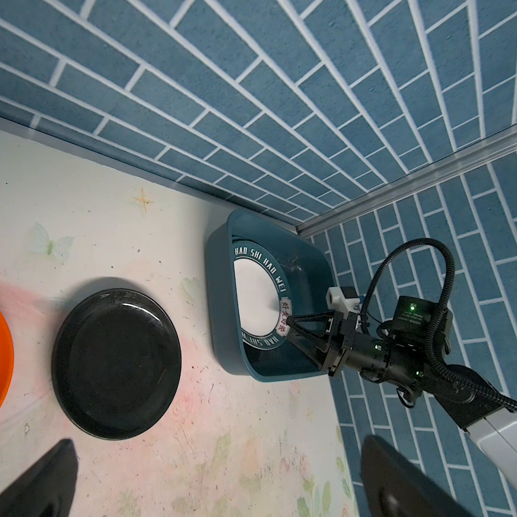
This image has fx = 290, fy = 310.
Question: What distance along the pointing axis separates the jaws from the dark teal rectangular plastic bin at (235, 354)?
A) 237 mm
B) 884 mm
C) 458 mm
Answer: A

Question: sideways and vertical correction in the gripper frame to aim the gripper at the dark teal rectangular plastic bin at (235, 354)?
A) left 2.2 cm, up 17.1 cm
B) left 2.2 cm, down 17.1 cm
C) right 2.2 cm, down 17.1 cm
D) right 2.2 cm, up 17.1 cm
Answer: C

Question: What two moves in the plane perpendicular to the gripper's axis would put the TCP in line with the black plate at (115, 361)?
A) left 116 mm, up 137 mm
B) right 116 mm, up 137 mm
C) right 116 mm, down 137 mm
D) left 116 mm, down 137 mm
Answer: D

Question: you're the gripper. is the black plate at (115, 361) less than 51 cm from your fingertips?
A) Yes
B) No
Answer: A

